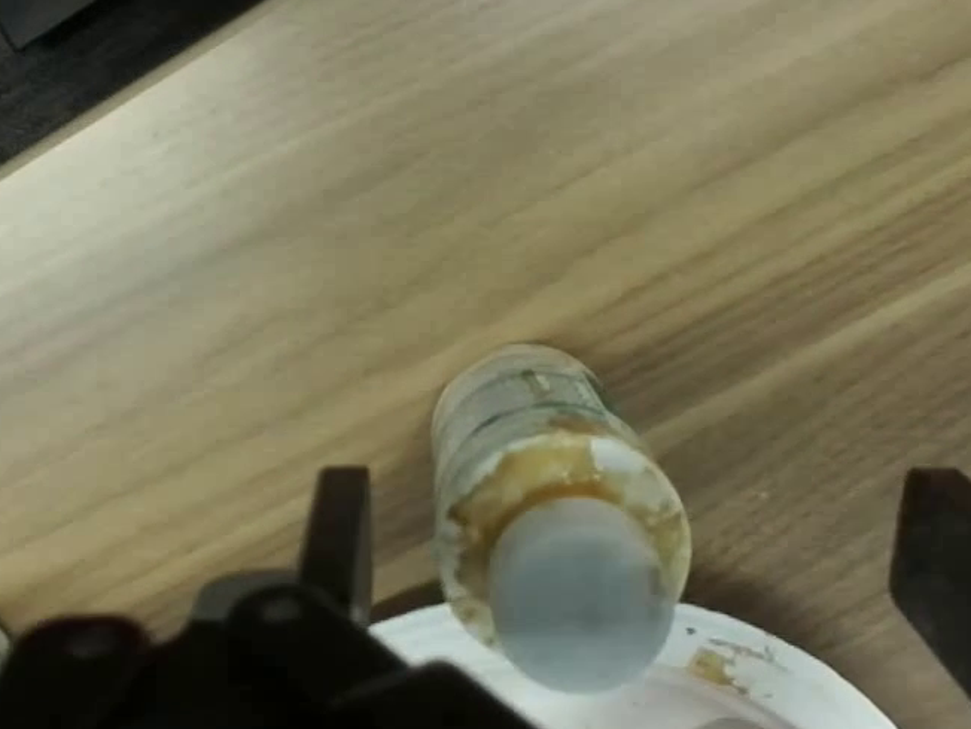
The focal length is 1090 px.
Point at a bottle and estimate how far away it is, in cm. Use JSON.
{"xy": [559, 547], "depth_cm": 15.6}
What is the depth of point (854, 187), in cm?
24.1
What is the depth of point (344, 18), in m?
0.231
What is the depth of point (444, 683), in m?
0.097
